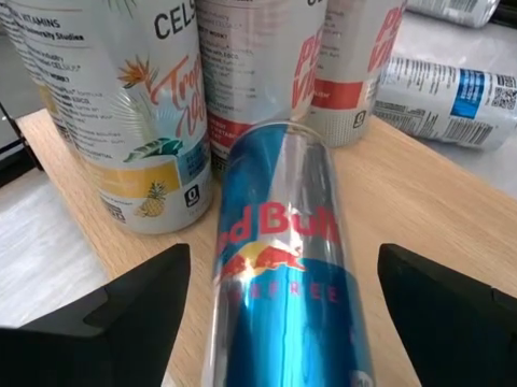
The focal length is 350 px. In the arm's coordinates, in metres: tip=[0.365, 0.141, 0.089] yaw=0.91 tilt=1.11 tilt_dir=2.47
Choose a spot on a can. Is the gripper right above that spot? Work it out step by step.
Can: at (463, 106)
Spot straight below the gripper: (281, 256)
Offset right in the picture ≈ 0.144 m
Offset up in the picture ≈ 0.157 m
Picture right, in the arm's axes = (cos(yaw), sin(yaw)) = (cos(0.91), sin(0.91)) = (0.614, 0.790)
Picture up, in the arm's axes = (-sin(yaw), cos(yaw)) = (-0.790, 0.614)
Move = offset right × picture right + offset up × picture up = 0.144 × (0.614, 0.790) + 0.157 × (-0.790, 0.614) = (-0.036, 0.210) m
Goal = tip + move = (0.365, 0.141) + (-0.036, 0.210) = (0.329, 0.351) m
Distance to move = √((-0.036)² + 0.210²) = 0.213 m
Lined up (within 0.02 m)? 0.213 ≥ 0.02, so no
